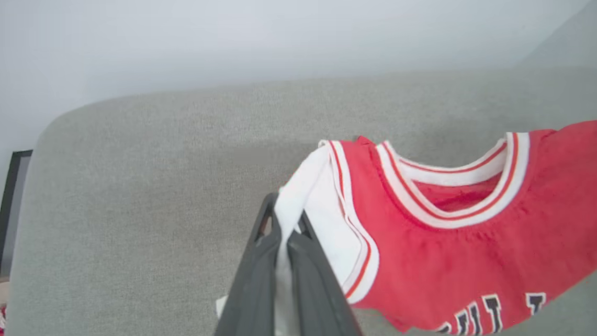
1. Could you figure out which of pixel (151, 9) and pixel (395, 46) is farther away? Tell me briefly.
Pixel (395, 46), by depth.
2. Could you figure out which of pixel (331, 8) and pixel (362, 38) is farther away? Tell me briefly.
Pixel (362, 38), by depth.
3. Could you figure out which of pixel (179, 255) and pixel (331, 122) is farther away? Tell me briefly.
Pixel (331, 122), by depth.
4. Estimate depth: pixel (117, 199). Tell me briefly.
0.301 meters, roughly.
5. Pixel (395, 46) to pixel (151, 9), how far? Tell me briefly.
0.422 meters
